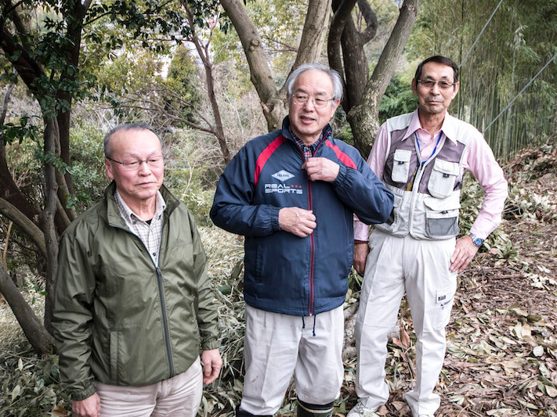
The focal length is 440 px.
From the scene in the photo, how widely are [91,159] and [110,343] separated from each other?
7.85 meters

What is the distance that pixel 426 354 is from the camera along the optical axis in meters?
2.19

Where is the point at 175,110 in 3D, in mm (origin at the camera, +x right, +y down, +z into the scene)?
(-2044, -1950, 8767)

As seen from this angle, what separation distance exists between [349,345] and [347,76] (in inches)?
106

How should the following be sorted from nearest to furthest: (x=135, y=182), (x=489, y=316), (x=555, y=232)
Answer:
(x=135, y=182) → (x=489, y=316) → (x=555, y=232)

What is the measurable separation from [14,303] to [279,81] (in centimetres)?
1173

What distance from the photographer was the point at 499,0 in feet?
20.3

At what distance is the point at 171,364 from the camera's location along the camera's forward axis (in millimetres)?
1453

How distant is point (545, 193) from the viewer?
570 cm

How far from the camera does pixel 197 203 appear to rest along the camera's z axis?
829cm

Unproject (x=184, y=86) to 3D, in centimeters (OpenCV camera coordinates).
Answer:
(-243, -316, 1138)

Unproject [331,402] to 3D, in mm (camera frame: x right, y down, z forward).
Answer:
(236, 863, 1974)

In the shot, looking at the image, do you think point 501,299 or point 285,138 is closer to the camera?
point 285,138

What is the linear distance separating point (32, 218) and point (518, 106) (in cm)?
723

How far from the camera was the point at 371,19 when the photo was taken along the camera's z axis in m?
4.79

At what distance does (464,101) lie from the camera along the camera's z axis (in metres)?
6.83

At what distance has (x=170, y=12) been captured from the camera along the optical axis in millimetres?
4196

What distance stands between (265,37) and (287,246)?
24.6ft

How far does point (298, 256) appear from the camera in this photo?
1.76m

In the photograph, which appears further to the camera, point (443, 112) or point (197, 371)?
point (443, 112)

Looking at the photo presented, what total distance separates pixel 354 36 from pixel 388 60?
3.40ft

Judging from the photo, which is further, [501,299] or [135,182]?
[501,299]

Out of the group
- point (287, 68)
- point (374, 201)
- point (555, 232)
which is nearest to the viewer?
point (374, 201)
